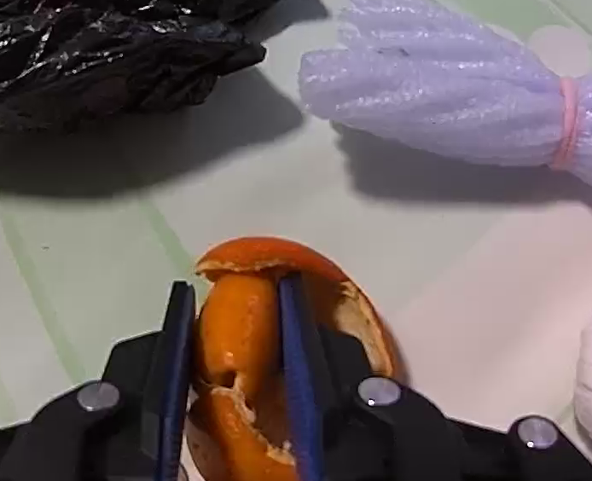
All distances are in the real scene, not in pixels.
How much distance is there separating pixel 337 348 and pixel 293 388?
0.012 meters

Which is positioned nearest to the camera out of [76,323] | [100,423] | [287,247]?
[100,423]

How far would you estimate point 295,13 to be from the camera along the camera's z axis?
182 millimetres

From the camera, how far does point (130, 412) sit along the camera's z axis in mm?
81

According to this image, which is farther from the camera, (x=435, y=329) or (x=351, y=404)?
(x=435, y=329)

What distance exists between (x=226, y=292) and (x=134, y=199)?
59 mm

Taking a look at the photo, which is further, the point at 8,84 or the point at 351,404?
the point at 8,84

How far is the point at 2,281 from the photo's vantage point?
0.143 m

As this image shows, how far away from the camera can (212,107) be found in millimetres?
167

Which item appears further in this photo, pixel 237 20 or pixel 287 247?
pixel 237 20

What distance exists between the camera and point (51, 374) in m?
0.133

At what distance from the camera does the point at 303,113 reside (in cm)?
16.5

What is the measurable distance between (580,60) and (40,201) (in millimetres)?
198

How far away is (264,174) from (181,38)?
4.8 centimetres

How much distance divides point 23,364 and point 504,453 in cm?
12.5

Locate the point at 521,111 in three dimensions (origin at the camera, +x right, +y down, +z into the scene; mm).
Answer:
(59, -31, 124)

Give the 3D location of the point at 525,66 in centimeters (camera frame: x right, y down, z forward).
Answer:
(6.4, -4.5, 12.7)

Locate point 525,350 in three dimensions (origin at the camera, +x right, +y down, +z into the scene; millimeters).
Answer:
(62, 31, 131)

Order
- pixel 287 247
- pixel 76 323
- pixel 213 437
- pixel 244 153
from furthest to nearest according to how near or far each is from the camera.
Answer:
pixel 244 153, pixel 76 323, pixel 287 247, pixel 213 437

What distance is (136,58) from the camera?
13.0cm

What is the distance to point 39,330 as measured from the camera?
138mm

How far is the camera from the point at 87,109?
5.55 inches

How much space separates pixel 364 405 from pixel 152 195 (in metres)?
0.100
